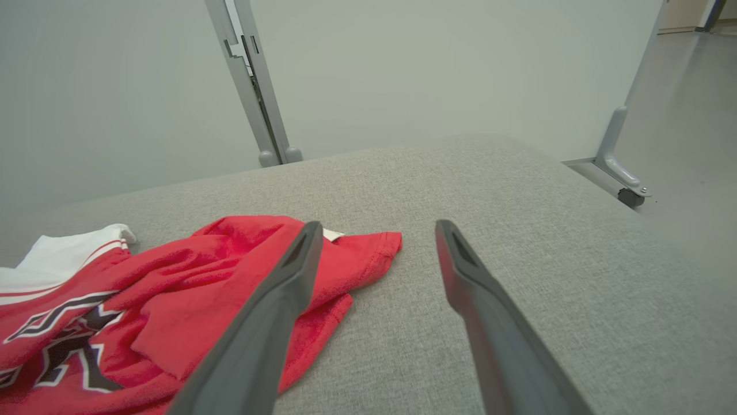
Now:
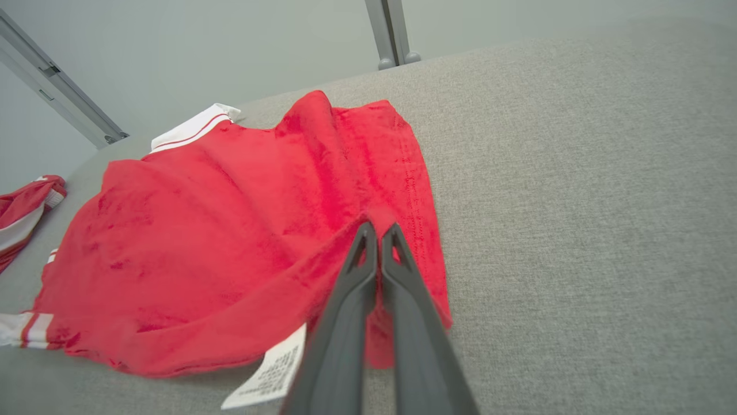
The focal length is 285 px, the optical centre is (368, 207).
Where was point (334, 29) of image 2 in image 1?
[210, 123]
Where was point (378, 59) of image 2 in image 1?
[258, 151]
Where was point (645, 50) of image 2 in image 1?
[459, 165]
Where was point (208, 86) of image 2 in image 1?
[53, 173]
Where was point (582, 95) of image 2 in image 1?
[409, 208]
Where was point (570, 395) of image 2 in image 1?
out of view
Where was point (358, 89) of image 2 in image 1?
[213, 194]
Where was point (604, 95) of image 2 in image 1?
[425, 208]
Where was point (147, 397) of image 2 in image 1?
out of view
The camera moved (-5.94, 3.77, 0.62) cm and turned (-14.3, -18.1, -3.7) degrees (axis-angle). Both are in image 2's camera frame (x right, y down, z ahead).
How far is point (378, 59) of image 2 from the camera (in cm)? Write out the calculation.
In image 1: (258, 151)
Lens distortion: small
Without the rotation = (258, 151) rotated by (14.3, 18.1, 3.7) degrees = (355, 73)
Parallax in x = 355 - 378 = -23 px
Pixels from centre = 355 - 368 = -13 px
Depth = (focal length * move right - pixels from centre * move ahead) / parallax = (285 * (-5.94) - (-13) * 0.62) / (-23) = (-1692.9 - (-8.06)) / (-23) = -1684.84 / (-23) = 73.3 cm
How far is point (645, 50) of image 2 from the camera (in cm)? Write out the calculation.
In image 1: (459, 165)
Lens distortion: too large to triangulate
Depth by eye ~ 27.4 cm
